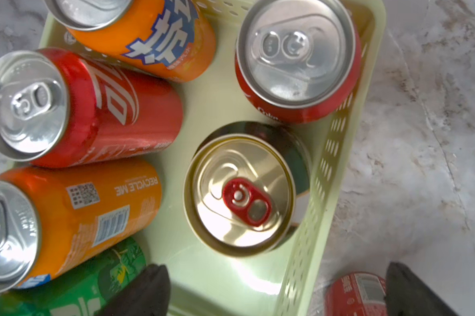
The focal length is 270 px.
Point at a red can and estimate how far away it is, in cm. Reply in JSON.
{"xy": [68, 111], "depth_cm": 13.6}
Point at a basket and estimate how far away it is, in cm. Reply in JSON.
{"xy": [239, 301], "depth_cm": 24.0}
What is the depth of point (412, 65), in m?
0.23
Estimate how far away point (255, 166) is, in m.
0.13
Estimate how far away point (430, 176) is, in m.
0.22
